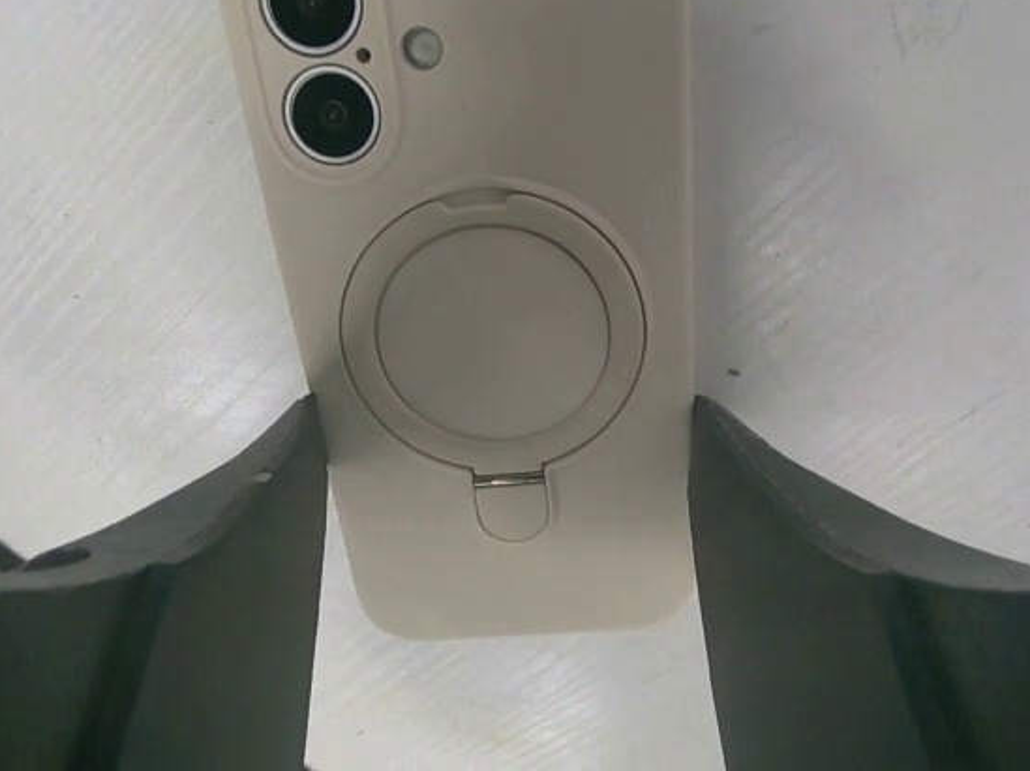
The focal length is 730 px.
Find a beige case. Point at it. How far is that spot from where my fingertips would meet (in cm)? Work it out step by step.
Where the fingertips would meet: pixel (517, 417), depth ≈ 14.9 cm
Beige case: pixel (490, 272), depth ≈ 12.9 cm
Forward = object depth - fingertip depth = 12.9 - 14.9 = -2.0 cm
Right of the fingertips ≈ -0.5 cm
Down from the fingertips ≈ -2.8 cm
Straight-line distance = √(forward² + right² + down²) = √((-2.0)² + (-0.5)² + (-2.8)²) = 3.5 cm
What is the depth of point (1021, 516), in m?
0.158
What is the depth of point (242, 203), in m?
0.143
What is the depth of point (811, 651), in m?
0.079
